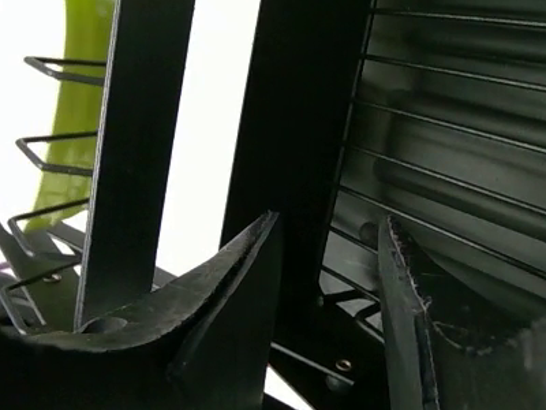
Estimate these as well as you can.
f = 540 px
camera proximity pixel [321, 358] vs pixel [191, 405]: Pixel [191, 405]
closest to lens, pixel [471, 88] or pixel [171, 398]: Pixel [171, 398]
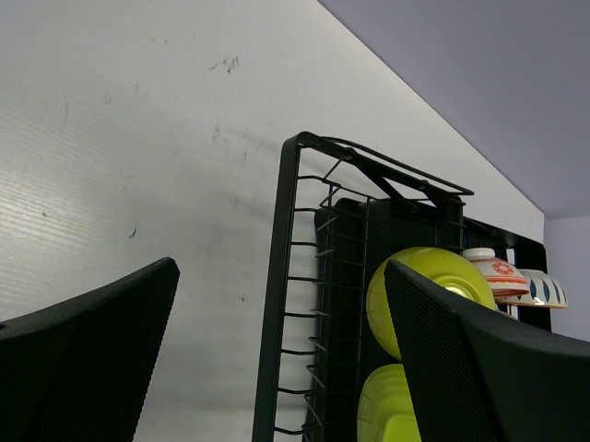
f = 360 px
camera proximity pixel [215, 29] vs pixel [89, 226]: Pixel [89, 226]
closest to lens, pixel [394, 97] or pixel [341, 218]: Pixel [341, 218]
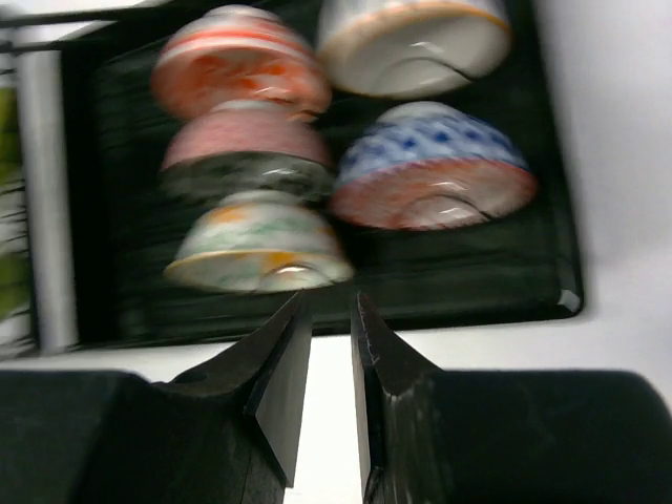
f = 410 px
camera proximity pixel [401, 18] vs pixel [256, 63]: Pixel [401, 18]
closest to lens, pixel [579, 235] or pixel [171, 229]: Pixel [579, 235]
